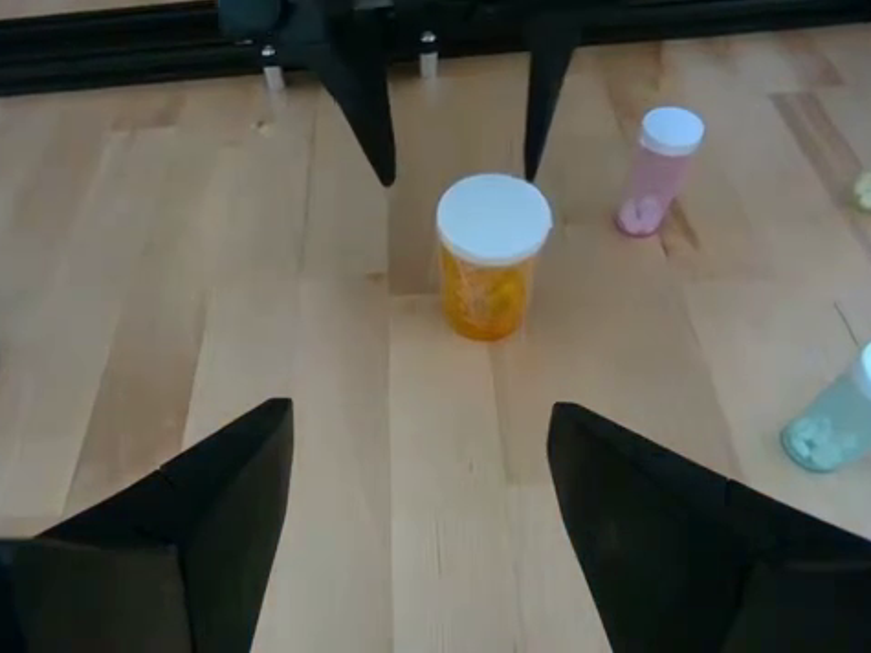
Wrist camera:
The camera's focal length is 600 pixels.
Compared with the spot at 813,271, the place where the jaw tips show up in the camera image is lower.
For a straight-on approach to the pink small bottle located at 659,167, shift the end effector 4.8 inches right and 1.3 inches up.
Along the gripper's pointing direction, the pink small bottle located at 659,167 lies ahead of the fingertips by 7.3 inches.
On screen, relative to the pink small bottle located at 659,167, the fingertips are lower.
